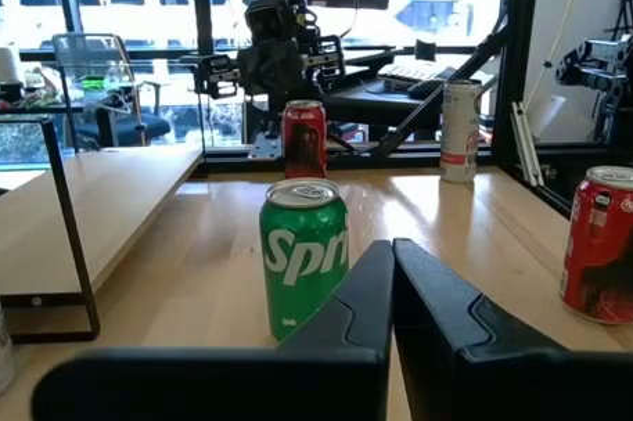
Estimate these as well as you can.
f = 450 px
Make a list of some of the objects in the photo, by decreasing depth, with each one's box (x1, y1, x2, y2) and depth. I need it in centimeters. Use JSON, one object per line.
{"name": "chair", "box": [53, 33, 170, 147], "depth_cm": 294.7}
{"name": "keyboard", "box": [378, 61, 454, 90], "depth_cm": 115.9}
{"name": "white Celsius can", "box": [440, 80, 483, 183], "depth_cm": 67.1}
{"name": "green Sprite can", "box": [260, 179, 349, 341], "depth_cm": 28.5}

